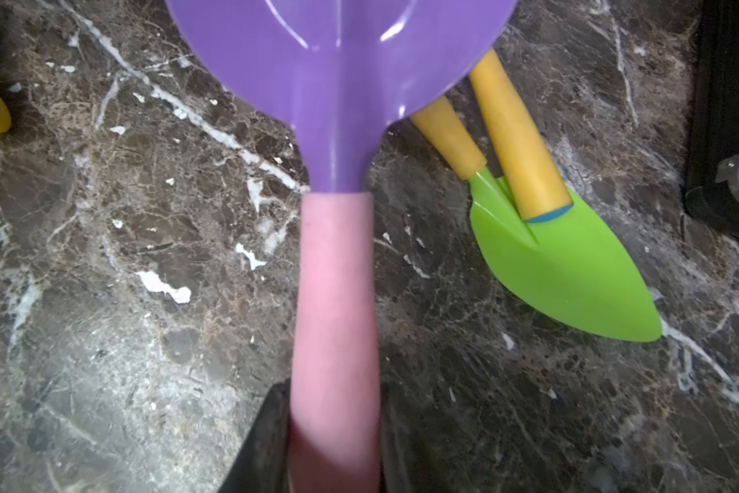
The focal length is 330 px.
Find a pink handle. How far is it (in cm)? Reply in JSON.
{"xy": [334, 287], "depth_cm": 7.1}
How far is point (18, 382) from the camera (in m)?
0.15
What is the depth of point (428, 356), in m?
0.17
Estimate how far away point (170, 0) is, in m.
0.07
